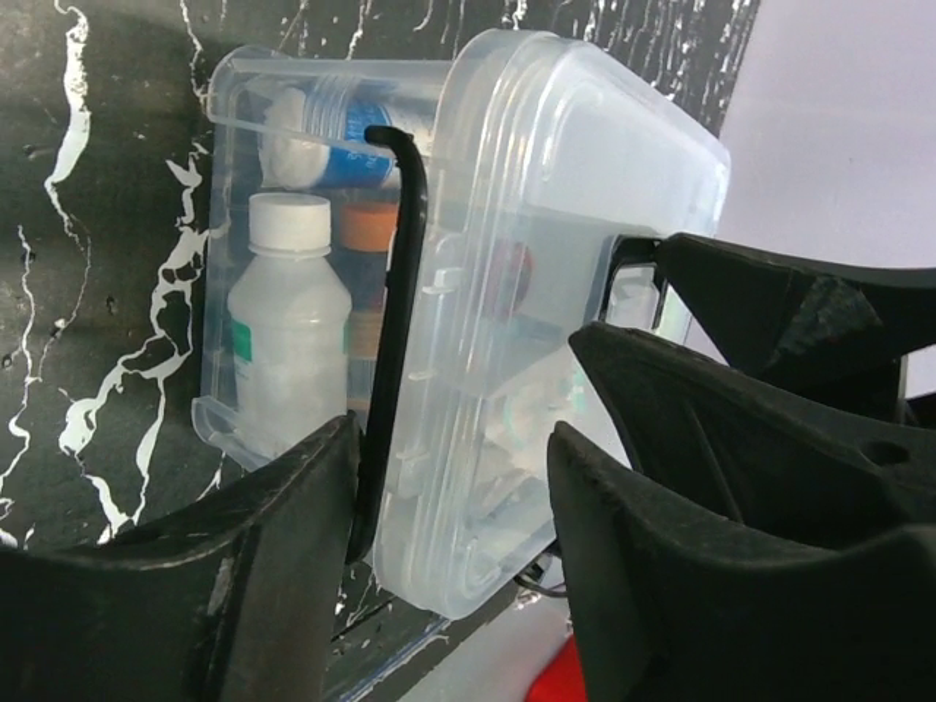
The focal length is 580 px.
| fingertip-to-white bottle at [287, 303] lateral offset | left: 6.0 centimetres |
| fingertip-to-lid at [290, 223] lateral offset | left: 5.7 centimetres |
| the white bottle at [287, 303] z-depth | 20.6 centimetres |
